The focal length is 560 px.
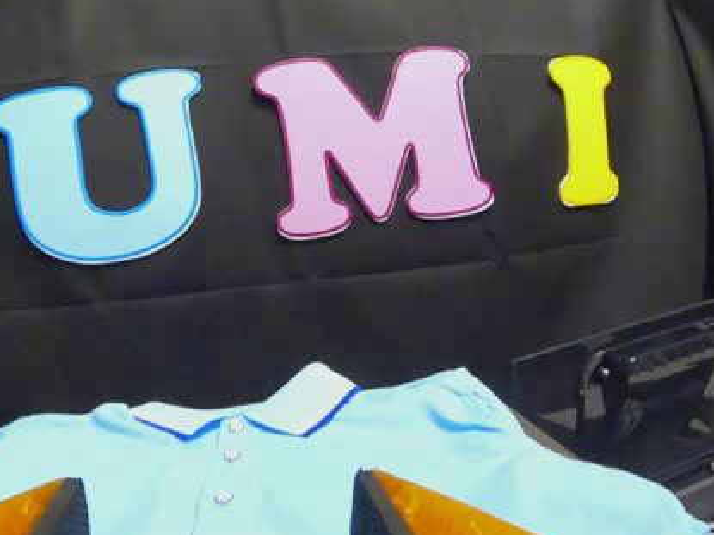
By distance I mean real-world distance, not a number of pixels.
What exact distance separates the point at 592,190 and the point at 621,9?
0.47 meters

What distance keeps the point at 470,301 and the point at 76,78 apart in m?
0.71

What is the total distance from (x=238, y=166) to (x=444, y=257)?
0.35 m

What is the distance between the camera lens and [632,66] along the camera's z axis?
3.118 ft

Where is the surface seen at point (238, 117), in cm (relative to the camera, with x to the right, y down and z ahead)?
(-16.3, -24.5, 75.3)

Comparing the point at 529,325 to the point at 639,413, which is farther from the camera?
the point at 529,325

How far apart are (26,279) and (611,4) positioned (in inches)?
48.29

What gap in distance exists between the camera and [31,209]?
658mm

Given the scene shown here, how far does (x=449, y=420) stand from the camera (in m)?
0.31

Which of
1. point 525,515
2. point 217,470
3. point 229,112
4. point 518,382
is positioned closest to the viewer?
point 525,515

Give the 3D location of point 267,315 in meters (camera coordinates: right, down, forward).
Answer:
(-0.126, 0.080, 0.787)

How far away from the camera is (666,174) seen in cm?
97.6

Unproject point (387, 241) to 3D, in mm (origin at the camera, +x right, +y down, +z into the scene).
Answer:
(48, -44, 835)

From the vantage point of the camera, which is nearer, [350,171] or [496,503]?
[496,503]

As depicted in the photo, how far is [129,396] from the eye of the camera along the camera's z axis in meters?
0.73

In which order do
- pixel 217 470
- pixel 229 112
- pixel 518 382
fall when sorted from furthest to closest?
pixel 229 112
pixel 518 382
pixel 217 470

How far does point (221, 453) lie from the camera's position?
29.8cm

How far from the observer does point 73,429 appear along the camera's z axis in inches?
12.88

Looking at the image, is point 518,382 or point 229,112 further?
point 229,112

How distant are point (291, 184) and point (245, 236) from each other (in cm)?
10.8

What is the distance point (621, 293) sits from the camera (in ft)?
3.15

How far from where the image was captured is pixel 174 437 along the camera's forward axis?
317mm

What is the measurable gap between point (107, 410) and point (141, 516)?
13.3cm
